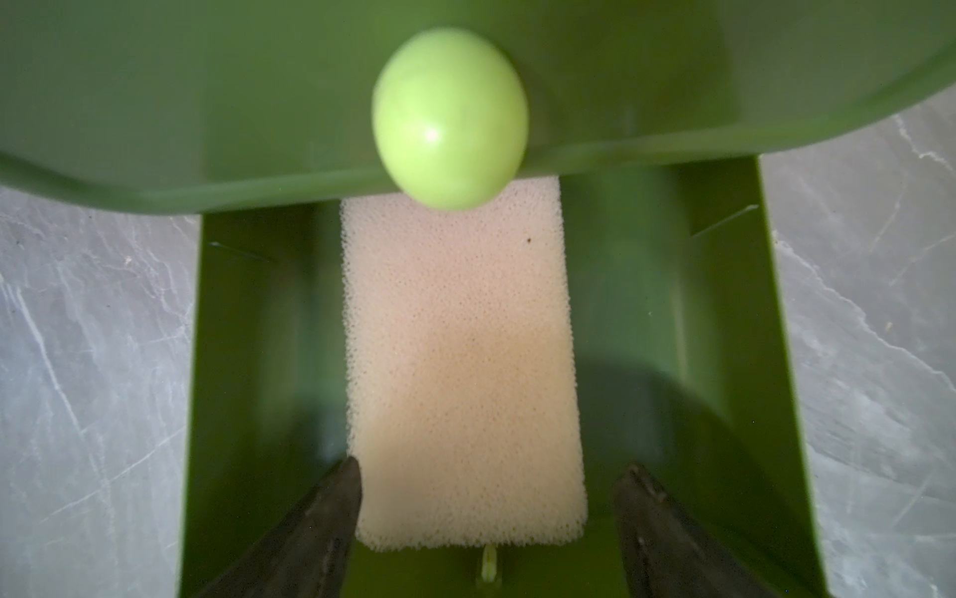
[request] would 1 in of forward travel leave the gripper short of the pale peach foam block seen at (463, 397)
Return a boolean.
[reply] false
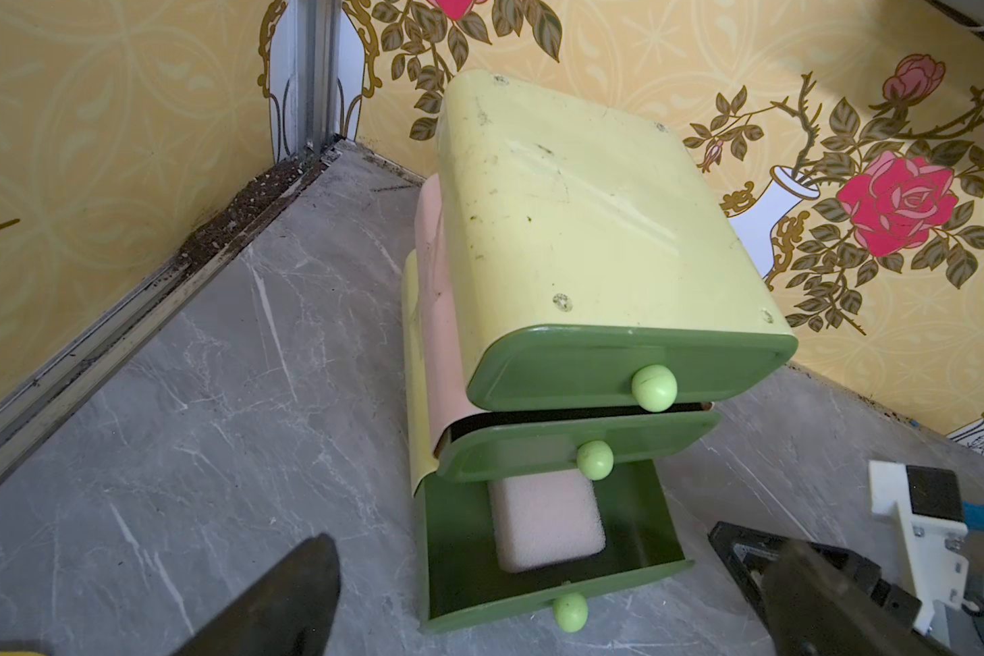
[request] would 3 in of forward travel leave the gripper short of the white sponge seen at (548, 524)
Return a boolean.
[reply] true
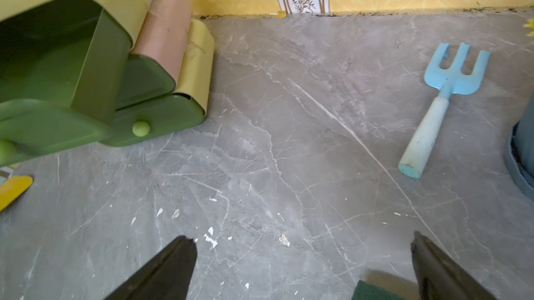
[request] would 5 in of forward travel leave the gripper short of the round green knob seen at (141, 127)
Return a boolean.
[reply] true
